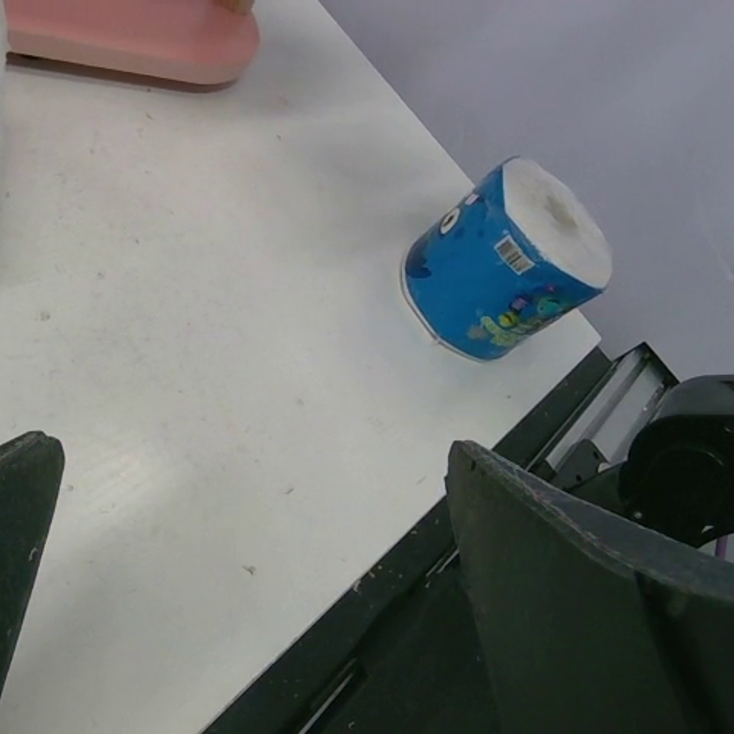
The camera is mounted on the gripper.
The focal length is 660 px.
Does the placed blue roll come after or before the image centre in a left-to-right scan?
after
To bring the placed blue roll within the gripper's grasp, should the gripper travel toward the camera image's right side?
yes
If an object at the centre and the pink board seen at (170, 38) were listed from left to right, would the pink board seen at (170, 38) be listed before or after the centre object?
before
